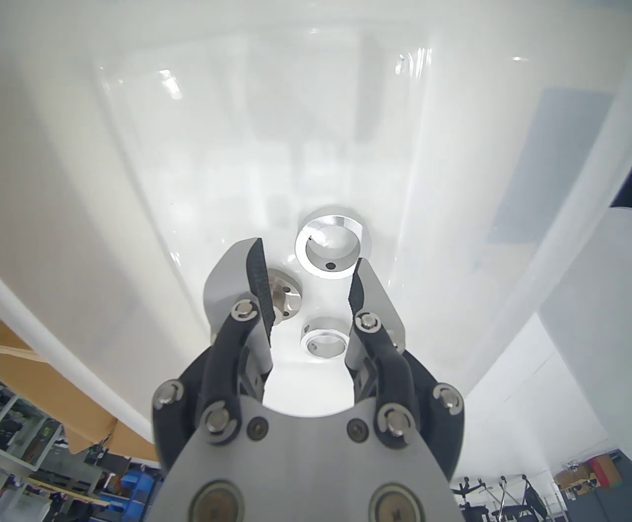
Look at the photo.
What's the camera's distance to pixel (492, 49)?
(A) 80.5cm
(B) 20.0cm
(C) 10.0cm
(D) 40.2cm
(C) 10.0cm
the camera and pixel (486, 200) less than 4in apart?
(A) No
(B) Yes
(A) No
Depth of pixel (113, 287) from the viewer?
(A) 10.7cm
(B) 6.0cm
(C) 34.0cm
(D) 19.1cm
(D) 19.1cm
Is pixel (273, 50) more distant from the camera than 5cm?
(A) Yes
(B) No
(A) Yes
